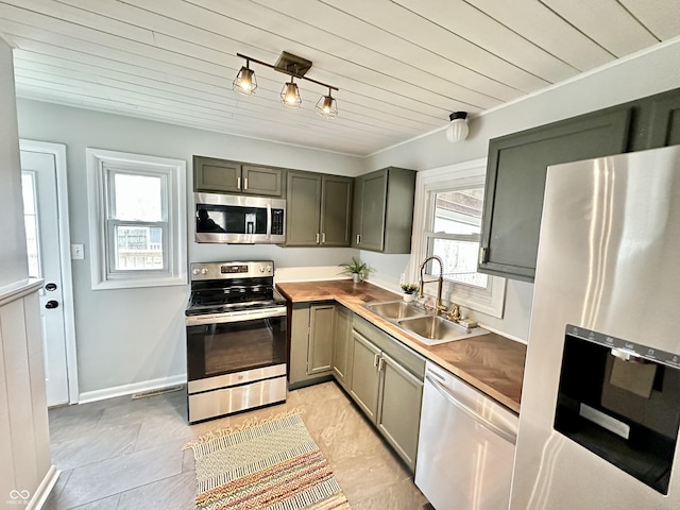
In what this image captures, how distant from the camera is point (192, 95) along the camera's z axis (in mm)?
1847

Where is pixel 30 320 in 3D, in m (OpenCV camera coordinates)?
(-1.68, 0.36, 1.47)

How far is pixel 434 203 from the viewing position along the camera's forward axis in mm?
2396

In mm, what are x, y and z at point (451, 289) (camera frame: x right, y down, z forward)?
(899, 280, 2195)

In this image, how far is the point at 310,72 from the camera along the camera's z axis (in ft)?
4.94

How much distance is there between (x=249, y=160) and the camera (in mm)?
2727

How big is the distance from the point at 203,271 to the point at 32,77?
5.45ft

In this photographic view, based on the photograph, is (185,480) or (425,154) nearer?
(185,480)

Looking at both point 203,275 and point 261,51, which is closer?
point 261,51

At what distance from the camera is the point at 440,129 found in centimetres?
225

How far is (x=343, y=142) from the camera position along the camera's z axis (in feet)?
9.15

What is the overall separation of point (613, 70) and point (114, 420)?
390 centimetres

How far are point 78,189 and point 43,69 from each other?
35.9 inches

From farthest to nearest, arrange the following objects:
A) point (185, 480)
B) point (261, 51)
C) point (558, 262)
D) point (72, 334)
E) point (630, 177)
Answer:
1. point (72, 334)
2. point (185, 480)
3. point (261, 51)
4. point (558, 262)
5. point (630, 177)

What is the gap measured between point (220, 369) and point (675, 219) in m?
2.57

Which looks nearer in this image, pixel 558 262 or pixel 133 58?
pixel 558 262

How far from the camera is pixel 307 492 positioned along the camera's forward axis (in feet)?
5.31

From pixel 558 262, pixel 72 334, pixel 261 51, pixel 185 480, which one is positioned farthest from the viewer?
pixel 72 334

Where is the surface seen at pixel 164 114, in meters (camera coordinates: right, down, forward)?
(-1.44, -1.15, 2.22)

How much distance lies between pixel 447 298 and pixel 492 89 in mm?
1459

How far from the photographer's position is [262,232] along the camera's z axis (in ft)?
8.42

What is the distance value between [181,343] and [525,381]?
2.80 m

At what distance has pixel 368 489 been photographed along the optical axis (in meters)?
1.66
